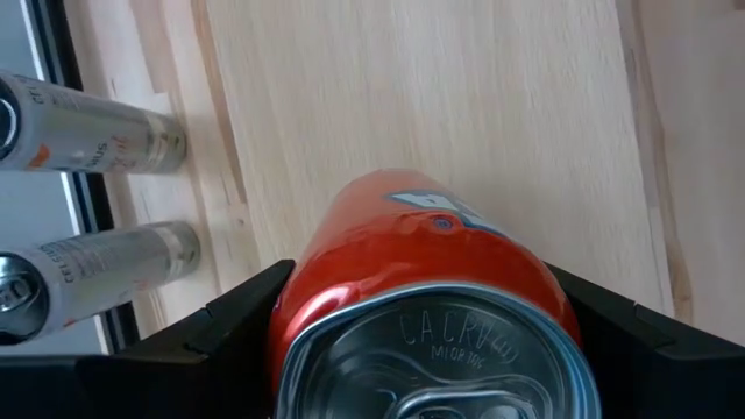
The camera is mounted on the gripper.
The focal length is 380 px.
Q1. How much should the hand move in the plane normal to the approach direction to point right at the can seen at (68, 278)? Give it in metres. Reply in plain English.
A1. In the gripper's frame, pointing the fingers straight at the can seen at (68, 278) calls for a shift of 0.192 m left and 0.057 m down.

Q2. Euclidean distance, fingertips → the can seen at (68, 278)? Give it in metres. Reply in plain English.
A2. The fingertips are 0.222 m from the can seen at (68, 278).

